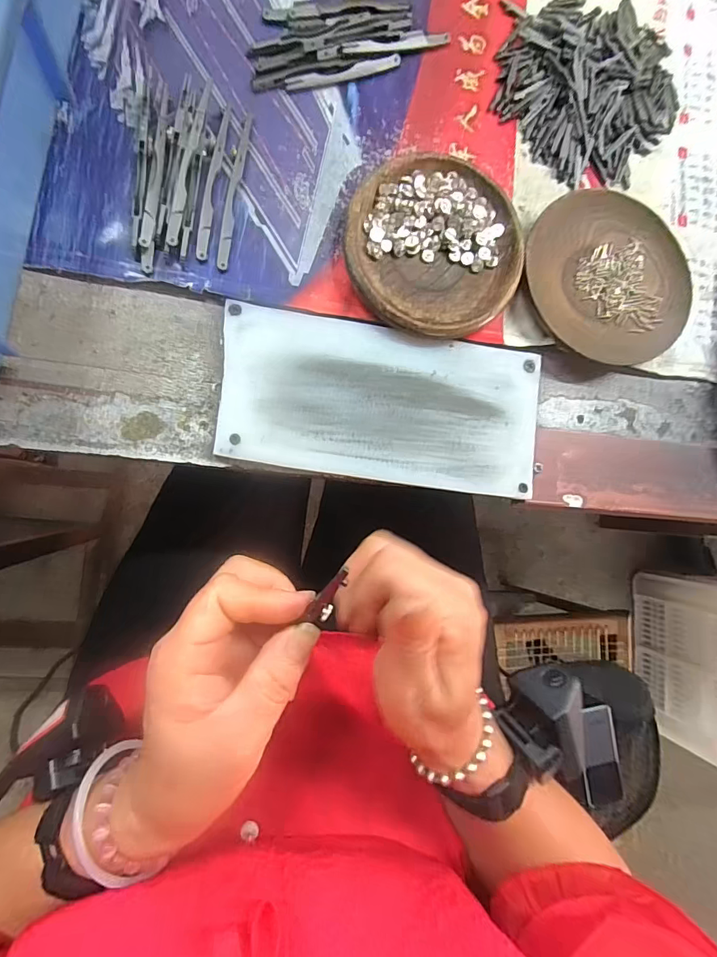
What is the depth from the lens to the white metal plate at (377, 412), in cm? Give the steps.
Edge pixels: (222, 379), (536, 429)
True size across the view ≈ 19.4 cm
Apparent size = √((536 − 222)² + (429 − 379)²) = 318 px
Focal length ≈ 440 px
Distance = focal length × true size / apparent size = 440 × 19.4 / 318 = 26.8 cm
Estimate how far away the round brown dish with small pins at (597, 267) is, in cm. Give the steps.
Edge pixels: (605, 188), (606, 366)
True size across the view ≈ 11.8 cm
Apparent size = √((606 − 605)² + (366 − 188)²) = 178 px
Distance = focal length × true size / apparent size = 440 × 11.8 / 178 = 29.2 cm
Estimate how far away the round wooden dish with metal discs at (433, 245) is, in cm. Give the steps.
Edge pixels: (436, 153), (436, 339)
True size across the view ≈ 11.6 cm
Apparent size = 339 − 153 = 186 px
Distance = focal length × true size / apparent size = 440 × 11.6 / 186 = 27.4 cm
